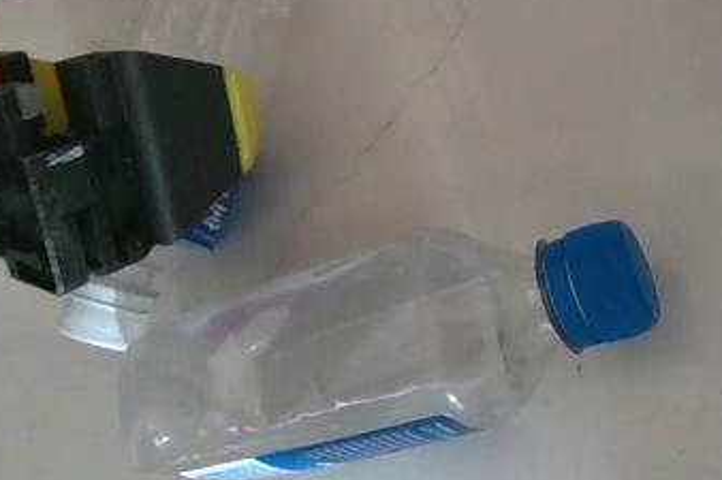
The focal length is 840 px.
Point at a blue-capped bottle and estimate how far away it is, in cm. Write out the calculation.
Position in the image: (344, 372)
Edges: (359, 255), (412, 444)
Size in the image = sqrt((412 - 359)**2 + (444 - 255)**2) = 196 px
True size ~ 5.3 cm
Distance from the camera = focal length * true size / size in the image = 840 * 5.3 / 196 = 22.7 cm
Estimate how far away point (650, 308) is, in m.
0.20
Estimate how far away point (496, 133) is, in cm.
28.1
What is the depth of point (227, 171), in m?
0.26
